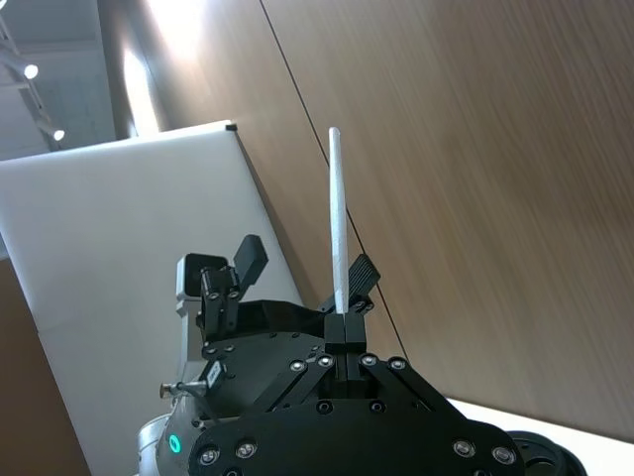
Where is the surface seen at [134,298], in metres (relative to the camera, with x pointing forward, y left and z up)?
(0.744, 0.350, -0.118)

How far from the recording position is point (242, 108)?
801 mm

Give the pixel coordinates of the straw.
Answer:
(337,219)

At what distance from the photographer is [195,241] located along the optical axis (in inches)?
31.83

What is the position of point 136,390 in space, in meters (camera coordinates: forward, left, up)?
(0.718, 0.335, -0.283)

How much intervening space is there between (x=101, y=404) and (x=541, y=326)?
71.3cm

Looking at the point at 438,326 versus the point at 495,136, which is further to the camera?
the point at 438,326

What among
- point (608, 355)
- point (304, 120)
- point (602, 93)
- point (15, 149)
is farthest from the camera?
point (15, 149)

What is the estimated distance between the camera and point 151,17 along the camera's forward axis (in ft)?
3.529

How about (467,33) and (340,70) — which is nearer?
(467,33)

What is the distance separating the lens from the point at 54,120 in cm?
281.5

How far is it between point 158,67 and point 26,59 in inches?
89.23

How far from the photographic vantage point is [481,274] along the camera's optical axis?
443mm

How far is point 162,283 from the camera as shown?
76.9cm

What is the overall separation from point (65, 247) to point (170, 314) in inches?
8.90

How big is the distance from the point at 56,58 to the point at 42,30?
0.602 ft

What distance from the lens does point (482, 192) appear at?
15.89 inches

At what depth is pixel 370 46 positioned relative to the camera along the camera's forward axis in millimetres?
461
